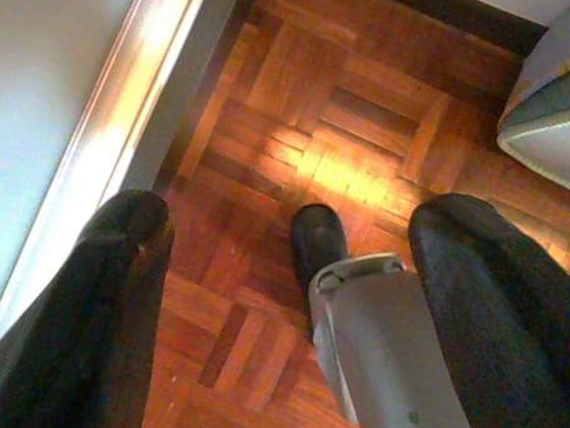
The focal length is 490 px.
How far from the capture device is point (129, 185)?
1.868 ft

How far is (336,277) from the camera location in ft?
1.539

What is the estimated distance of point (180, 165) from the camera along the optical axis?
0.653 metres

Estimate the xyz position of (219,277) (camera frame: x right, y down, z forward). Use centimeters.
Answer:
(-8.9, 8.5, 66.2)

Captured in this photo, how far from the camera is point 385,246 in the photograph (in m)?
0.662

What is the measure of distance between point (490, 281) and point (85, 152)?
1.733ft

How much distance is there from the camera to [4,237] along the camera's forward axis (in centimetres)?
48.0

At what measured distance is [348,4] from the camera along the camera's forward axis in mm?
648

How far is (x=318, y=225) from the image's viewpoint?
0.628 meters

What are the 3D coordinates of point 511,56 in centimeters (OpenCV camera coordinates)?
(29.6, -20.7, 65.0)

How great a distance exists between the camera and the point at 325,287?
0.469 meters

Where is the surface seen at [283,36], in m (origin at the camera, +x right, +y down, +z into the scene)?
(-0.003, -0.237, 0.650)

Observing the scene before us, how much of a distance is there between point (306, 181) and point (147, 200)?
570 millimetres

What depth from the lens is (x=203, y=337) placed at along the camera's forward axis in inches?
26.19

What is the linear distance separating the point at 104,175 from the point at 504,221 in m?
0.526

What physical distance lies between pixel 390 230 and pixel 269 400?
10.96 inches

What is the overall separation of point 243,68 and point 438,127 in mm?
271
